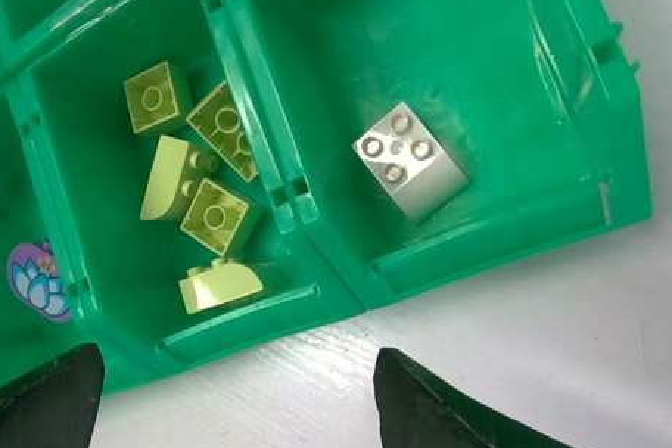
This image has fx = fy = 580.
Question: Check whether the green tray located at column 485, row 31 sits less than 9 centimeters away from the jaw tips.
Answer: no

